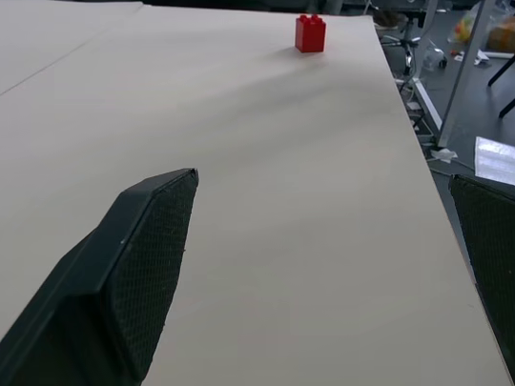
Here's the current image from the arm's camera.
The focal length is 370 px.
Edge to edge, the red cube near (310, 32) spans 43 millimeters.
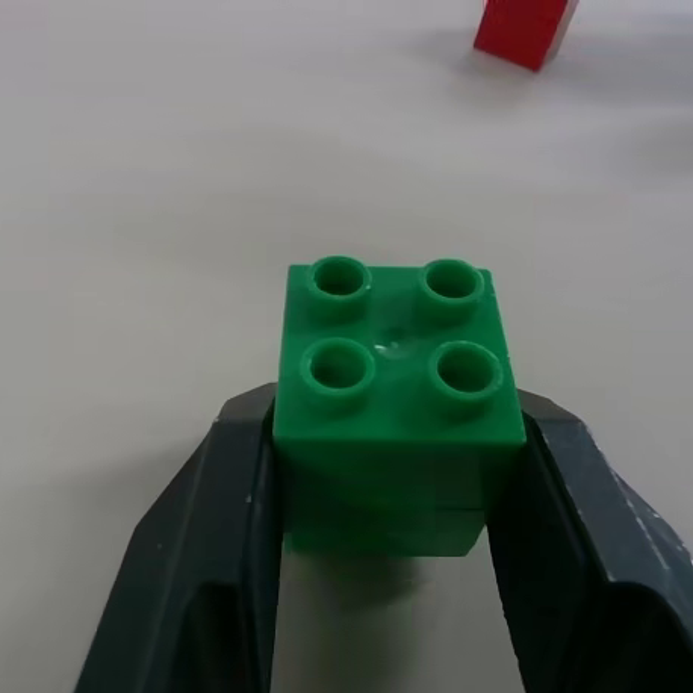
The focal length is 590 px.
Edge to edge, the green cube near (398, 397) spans 31 millimeters.
